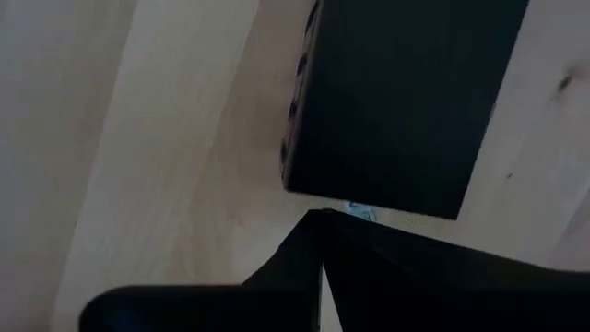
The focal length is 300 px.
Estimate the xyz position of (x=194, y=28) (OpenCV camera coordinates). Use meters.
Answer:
(-0.040, -0.055, 0.117)

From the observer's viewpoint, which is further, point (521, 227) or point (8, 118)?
point (521, 227)

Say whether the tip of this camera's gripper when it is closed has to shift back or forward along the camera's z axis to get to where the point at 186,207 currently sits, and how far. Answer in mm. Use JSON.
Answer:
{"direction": "forward", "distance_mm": 21}

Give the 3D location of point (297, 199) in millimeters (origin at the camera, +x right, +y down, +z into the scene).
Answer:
(0, 14, 133)

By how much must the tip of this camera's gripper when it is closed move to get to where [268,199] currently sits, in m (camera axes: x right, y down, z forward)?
(-0.023, -0.005, 0.023)

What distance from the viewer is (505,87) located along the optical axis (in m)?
0.132

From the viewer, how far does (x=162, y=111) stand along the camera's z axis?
122 millimetres

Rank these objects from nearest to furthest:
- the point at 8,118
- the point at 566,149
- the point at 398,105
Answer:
the point at 398,105
the point at 8,118
the point at 566,149

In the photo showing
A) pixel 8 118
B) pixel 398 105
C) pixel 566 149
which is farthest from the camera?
pixel 566 149

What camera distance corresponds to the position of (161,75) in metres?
0.119

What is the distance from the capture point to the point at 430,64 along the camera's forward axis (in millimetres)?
83

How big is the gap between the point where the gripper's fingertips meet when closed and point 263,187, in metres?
0.035

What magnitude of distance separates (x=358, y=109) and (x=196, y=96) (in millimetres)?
71

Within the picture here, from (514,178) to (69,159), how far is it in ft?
0.654

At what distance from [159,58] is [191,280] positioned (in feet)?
0.322

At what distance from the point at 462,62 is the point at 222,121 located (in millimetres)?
89

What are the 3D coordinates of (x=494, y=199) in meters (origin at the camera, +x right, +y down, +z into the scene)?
(0.095, 0.015, 0.142)

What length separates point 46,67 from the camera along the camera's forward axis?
11.5cm

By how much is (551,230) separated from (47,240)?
237 millimetres

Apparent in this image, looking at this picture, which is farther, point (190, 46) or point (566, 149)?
point (566, 149)

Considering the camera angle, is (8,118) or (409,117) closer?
(409,117)

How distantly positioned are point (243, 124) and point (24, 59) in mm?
87

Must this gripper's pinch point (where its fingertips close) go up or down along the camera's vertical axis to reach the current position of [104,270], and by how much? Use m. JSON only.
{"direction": "down", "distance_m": 0.027}

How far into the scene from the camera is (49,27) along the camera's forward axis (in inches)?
4.43

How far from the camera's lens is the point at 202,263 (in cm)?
13.7

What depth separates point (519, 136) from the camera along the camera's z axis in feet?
0.448

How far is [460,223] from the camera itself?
0.470 feet
